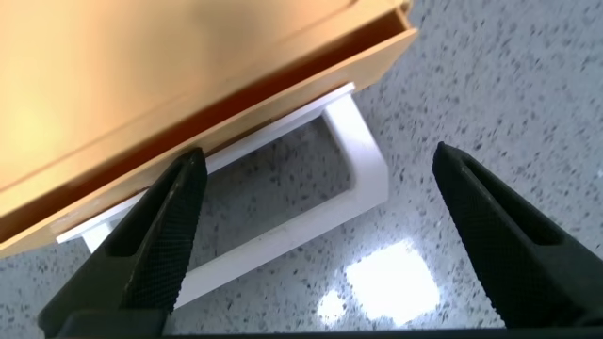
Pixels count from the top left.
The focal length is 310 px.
**Work out how much farther point (448, 312) lies from the camera than point (343, 25) does. Use a full sentence.**
In this image, point (448, 312) is behind point (343, 25) by roughly 6.7 centimetres.

**Depth reading at the white loop handle located at (369, 172)? Use a full sentence.**
Measured from the camera, the white loop handle located at (369, 172) is 14.4 centimetres away.

**What distance separates point (470, 111) from the camera? Use a full sentence.**
The photo places point (470, 111) at a depth of 18.3 centimetres.

**How far away does point (326, 305) sit from the point where this was shot? Use a full sentence.**
In camera coordinates, point (326, 305) has a depth of 18.4 centimetres.

**what is distance of point (133, 179) to the camera
Use a full sentence.**
Seen from the camera, point (133, 179) lies at a depth of 11.7 centimetres.

**From the camera, how far is point (334, 97)? Use a full sentence.**
From where the picture was taken, point (334, 97) is about 13.5 centimetres away.

**What's the z-distance of point (522, 60) from the camera? Use a full sentence.**
The z-distance from the camera to point (522, 60) is 18.2 centimetres.

